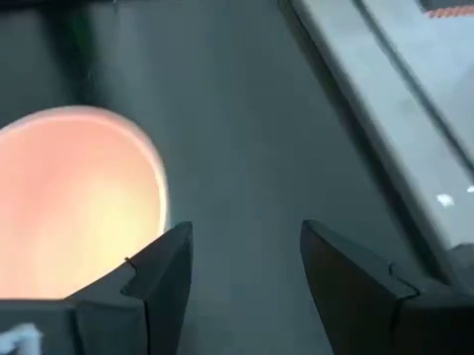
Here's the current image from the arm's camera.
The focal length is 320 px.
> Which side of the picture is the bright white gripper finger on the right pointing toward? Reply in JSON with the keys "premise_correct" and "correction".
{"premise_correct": false, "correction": "The gripper finger on the right is dark, nearly black, not bright white."}
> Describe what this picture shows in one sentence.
A blurry view looking down past two dark gripper fingers at a peach-orange, bowl-like object on a dark surface, with a light grey strip running along the right side.
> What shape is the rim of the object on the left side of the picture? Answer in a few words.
Round, like a circle
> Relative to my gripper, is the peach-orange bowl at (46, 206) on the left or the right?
Left.
